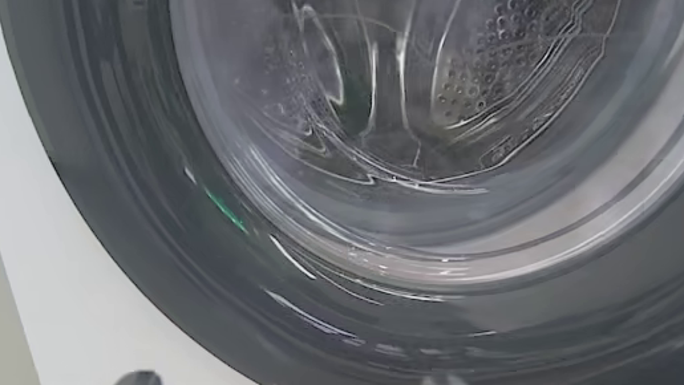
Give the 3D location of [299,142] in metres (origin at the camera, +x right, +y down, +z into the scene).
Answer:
(-0.028, -0.031, 0.449)

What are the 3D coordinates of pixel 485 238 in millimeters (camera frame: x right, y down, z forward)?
(97, 33, 449)

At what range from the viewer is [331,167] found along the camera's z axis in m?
0.455

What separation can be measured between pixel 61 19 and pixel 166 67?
0.065m

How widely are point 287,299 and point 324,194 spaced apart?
0.078 m

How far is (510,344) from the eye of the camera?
0.415m

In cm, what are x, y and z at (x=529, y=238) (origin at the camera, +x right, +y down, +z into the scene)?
(12.3, 3.2, 43.7)

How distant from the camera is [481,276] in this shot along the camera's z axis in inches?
16.83

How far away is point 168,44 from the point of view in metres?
0.407

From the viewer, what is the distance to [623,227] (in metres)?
0.405

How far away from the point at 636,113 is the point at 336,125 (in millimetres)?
185

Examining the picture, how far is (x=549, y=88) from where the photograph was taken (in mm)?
442

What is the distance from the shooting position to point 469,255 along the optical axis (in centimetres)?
44.2

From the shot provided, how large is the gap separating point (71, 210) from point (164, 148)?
86 mm

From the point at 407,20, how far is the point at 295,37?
70mm

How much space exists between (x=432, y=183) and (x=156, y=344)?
0.775ft

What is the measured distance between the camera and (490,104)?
45.1 cm

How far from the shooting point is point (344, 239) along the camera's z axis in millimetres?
445
